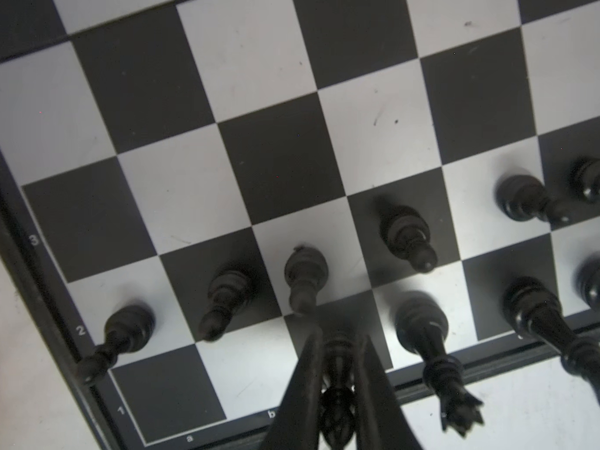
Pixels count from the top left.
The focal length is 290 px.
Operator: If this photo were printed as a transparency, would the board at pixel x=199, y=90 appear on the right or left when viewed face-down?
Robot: right
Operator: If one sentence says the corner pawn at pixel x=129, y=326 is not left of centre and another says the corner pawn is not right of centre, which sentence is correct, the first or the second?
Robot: the second
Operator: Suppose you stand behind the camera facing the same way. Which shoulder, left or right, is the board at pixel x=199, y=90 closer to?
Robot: left
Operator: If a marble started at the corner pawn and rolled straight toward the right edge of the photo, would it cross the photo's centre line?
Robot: yes
